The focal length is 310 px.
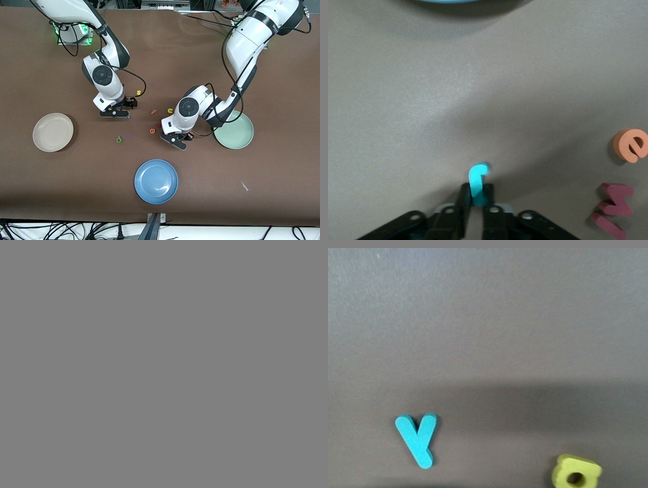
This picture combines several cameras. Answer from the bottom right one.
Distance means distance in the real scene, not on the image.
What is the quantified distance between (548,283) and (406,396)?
0.103 meters

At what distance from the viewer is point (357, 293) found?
0.171 meters

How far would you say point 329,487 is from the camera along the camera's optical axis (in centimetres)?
17.9

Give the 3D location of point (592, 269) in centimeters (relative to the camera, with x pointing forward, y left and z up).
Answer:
(18.1, -5.6, 5.3)

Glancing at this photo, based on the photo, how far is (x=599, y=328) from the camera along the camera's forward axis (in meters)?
0.184

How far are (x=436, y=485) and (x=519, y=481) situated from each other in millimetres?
52

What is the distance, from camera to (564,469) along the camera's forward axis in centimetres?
18.3

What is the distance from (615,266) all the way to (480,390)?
0.329 feet

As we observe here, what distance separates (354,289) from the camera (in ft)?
0.560

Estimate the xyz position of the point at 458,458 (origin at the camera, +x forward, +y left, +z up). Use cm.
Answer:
(18.5, 1.8, -5.6)

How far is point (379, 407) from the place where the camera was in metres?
0.178

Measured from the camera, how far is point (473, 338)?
0.179 meters

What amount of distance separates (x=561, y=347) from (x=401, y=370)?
93mm

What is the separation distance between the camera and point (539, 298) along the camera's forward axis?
0.590 ft

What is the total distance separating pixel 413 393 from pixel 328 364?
0.053m

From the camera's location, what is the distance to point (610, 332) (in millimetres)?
185

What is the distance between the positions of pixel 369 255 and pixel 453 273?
0.155 feet

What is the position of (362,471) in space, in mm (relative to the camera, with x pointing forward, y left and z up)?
(180, 79, -64)
